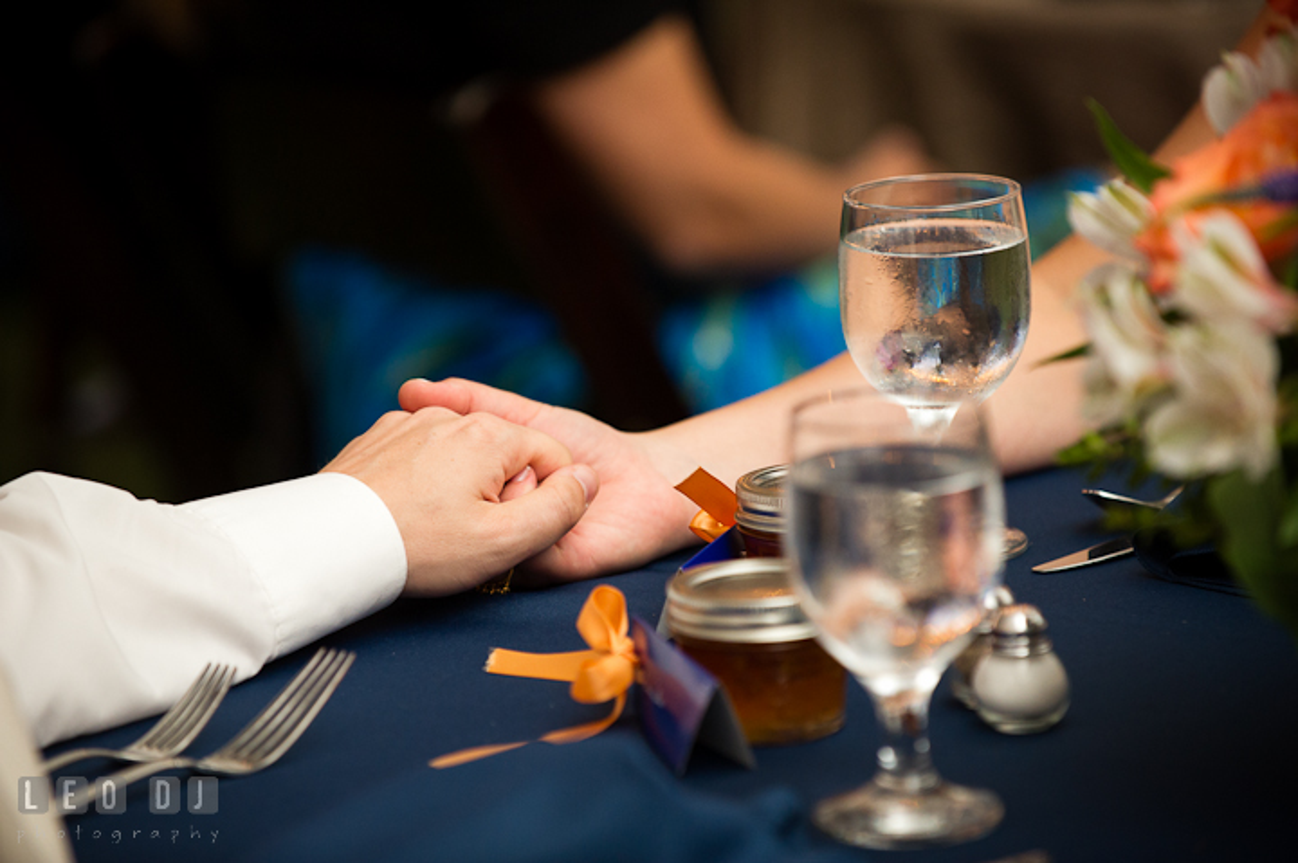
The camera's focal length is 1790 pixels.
Q1. Is the wine glass at pixel (896, 591)'s width bigger than 3.6 in? Answer yes or no.
A1. no

Q2. Distance from camera: which is greater, the white shirt cuff at pixel (314, 552) or the wine glass at pixel (896, 591)?
A2. the white shirt cuff

